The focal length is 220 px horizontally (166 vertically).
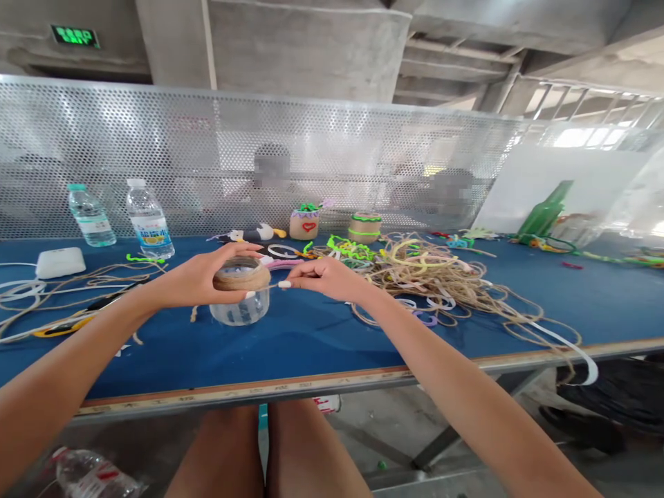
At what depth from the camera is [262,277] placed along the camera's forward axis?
0.27 metres

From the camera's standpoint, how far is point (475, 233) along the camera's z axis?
0.99 metres

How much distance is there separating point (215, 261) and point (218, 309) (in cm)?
10.1

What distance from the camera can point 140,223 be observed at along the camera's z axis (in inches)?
16.21

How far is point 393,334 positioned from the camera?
0.880 feet

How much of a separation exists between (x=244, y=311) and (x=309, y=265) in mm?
118

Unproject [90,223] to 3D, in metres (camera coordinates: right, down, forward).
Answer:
(-0.649, -0.093, 0.484)

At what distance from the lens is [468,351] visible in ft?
1.03

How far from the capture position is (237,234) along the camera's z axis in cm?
63.4

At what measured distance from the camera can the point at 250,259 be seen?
0.30 meters

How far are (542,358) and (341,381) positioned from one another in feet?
0.92

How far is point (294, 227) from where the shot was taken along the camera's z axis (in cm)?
68.5

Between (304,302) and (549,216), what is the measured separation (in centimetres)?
94.6

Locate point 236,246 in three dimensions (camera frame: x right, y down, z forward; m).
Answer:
(-0.117, -0.003, 0.252)

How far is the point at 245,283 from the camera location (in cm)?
25.0

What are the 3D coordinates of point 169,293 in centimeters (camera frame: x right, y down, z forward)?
(-16.2, 5.9, 19.2)
